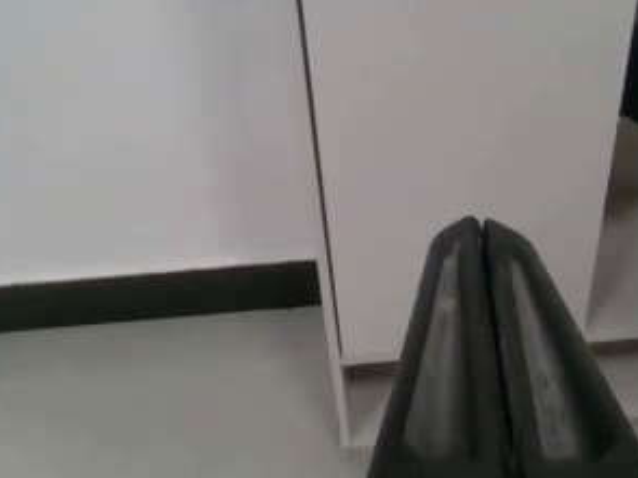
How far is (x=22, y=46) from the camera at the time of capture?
79.8cm

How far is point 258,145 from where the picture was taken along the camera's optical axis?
863mm

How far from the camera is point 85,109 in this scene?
2.746 ft

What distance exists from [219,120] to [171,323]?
259 mm

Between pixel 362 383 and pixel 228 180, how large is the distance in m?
0.298

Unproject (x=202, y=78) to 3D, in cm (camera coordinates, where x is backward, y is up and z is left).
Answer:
(-81.6, 17.5, 12.4)

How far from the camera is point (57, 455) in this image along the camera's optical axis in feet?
2.494

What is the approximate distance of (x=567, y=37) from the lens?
503mm

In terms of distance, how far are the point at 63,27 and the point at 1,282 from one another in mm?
357

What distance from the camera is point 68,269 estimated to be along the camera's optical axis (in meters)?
0.958

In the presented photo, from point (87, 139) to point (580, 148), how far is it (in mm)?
558

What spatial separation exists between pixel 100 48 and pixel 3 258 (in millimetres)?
317

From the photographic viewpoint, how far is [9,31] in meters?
0.789

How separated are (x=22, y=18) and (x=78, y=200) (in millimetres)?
217

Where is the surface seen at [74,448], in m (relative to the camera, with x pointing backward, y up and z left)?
(-0.766, -0.218, 0.249)

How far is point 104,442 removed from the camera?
0.767 m

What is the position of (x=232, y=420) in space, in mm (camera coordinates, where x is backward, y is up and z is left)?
(-775, -195, 90)

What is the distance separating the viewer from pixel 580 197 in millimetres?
594
